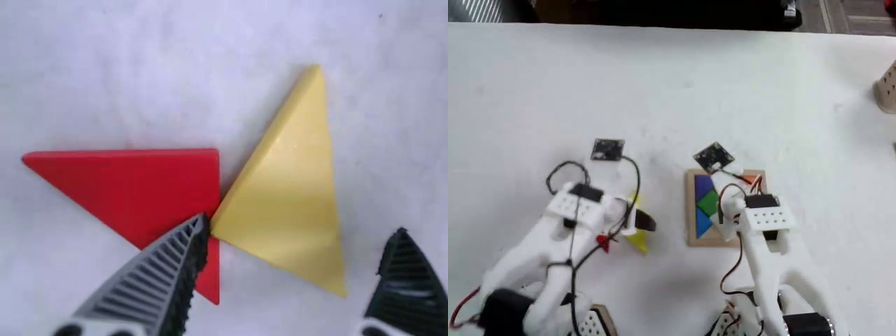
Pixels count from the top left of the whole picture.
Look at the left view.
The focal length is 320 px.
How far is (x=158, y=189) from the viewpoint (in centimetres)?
11.5

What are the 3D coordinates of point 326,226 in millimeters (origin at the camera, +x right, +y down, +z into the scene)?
(39, 22, 120)

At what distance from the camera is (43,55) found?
106 millimetres

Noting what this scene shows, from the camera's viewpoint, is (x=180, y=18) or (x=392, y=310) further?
(x=180, y=18)

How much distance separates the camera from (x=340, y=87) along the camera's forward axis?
110 millimetres

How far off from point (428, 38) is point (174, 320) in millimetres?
118

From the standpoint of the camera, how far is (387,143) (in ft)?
0.381

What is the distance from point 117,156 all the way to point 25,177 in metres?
0.039

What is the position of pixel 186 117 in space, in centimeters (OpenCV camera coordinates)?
(-1.3, -1.8, 11.2)

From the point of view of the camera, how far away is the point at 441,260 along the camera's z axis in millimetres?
132

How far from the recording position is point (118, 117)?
0.112 m

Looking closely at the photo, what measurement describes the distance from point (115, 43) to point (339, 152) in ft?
0.285

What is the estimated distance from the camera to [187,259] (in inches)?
3.93

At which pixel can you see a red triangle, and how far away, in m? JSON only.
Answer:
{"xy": [120, 190], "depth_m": 0.114}

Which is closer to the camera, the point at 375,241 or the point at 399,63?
the point at 399,63

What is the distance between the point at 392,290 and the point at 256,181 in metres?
0.052

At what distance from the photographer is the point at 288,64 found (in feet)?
0.352

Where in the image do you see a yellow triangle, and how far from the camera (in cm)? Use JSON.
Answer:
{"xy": [287, 203], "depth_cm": 11.5}

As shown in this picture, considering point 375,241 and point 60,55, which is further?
point 375,241
